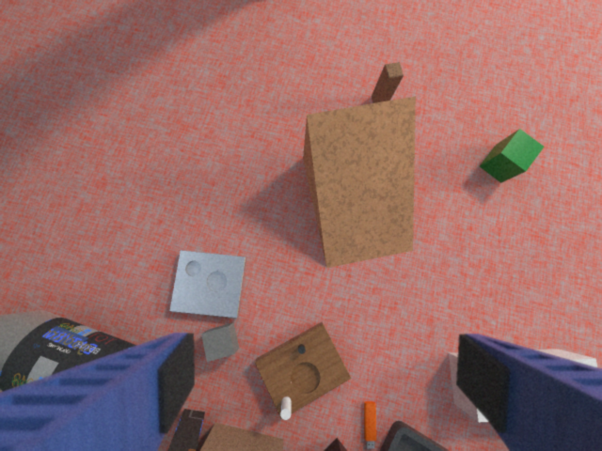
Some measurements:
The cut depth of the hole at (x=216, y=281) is 4 mm.
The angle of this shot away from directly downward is 11 degrees.
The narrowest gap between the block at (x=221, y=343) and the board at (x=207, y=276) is 6 mm.
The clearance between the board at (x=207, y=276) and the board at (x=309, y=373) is 43 mm.
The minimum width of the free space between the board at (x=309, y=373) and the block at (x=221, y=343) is 19 mm.
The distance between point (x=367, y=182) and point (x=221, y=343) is 198 mm.
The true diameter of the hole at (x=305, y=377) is 27 mm.
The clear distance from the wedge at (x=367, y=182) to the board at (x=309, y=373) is 54 mm.
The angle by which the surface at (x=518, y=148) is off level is 0 degrees.
